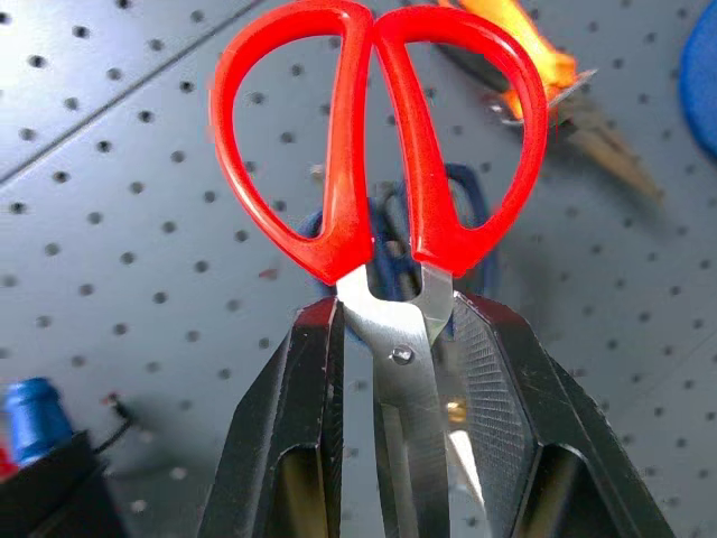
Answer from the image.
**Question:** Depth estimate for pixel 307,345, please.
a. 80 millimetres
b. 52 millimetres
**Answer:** a. 80 millimetres

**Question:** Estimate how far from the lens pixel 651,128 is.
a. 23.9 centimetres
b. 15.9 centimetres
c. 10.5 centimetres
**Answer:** a. 23.9 centimetres

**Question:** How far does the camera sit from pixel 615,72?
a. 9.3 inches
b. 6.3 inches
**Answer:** a. 9.3 inches

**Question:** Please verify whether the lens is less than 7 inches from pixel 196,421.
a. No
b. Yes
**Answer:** a. No

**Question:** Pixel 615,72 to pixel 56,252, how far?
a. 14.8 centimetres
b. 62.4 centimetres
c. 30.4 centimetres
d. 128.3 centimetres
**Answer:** c. 30.4 centimetres

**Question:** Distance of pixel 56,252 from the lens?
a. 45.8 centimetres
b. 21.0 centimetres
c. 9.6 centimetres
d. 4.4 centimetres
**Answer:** b. 21.0 centimetres

